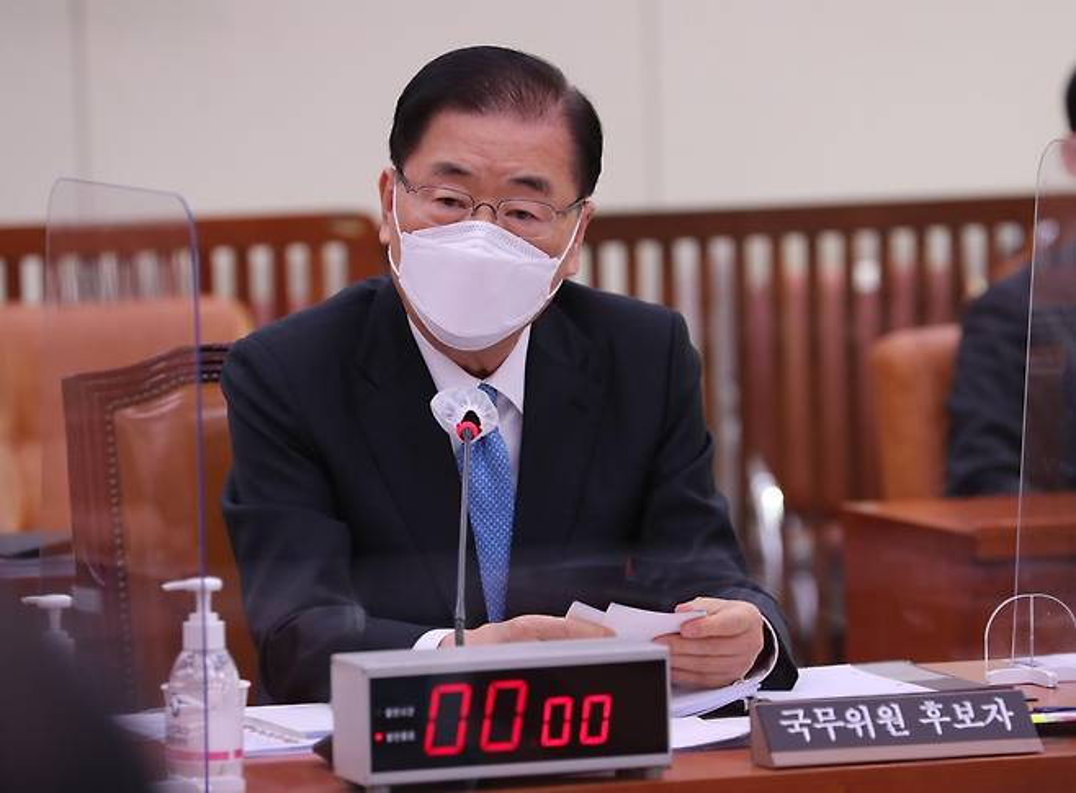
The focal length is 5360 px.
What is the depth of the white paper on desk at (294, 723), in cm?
424.1
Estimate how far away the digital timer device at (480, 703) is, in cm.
402.9
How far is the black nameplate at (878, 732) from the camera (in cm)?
411.3
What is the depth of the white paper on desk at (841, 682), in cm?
435.9
